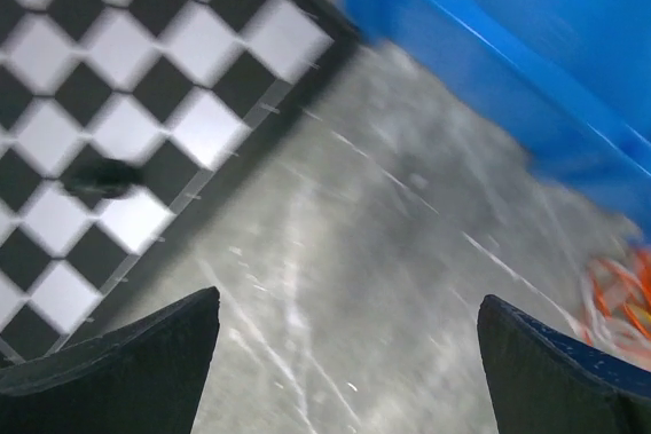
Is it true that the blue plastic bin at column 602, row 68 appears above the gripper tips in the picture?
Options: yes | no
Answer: yes
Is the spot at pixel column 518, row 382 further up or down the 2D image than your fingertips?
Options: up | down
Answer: down
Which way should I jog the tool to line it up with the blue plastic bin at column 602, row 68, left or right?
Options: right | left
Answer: right
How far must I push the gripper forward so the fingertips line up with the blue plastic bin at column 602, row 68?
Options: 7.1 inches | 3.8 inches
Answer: 7.1 inches
